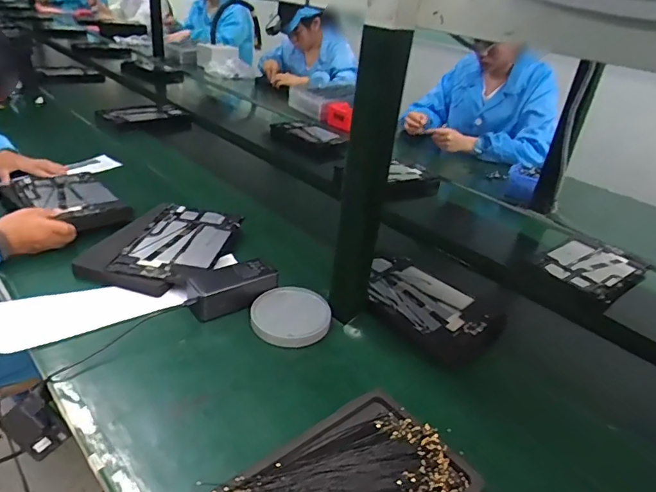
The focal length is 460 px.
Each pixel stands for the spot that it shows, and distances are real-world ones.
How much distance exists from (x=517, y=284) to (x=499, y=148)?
72.4 centimetres

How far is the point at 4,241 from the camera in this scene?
687 mm

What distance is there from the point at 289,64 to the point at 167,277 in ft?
5.529

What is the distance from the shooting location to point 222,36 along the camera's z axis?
2.334 m

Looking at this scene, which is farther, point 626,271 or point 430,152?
point 430,152

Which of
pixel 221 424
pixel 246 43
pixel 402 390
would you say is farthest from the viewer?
pixel 246 43

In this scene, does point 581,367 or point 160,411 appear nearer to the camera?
point 160,411

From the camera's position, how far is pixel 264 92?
200.9 centimetres

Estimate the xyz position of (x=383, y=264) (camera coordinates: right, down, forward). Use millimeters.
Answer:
(96, 32, 799)

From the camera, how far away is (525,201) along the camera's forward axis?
113.0 cm

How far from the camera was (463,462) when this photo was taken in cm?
47.0

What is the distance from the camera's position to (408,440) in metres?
0.486

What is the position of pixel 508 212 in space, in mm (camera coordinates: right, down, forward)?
(455, -84, 1163)

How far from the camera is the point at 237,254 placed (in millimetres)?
807

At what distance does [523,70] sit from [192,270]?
4.479 ft

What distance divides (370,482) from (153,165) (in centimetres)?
90.6

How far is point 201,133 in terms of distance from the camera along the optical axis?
1.465m

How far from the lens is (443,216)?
112.7 centimetres

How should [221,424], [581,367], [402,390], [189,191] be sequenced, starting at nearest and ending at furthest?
[221,424] < [402,390] < [581,367] < [189,191]

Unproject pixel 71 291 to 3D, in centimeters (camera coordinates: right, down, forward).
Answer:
(-36.9, 6.6, 66.1)

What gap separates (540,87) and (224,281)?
1.280 meters

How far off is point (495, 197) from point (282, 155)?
606mm

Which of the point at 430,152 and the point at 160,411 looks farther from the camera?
the point at 430,152
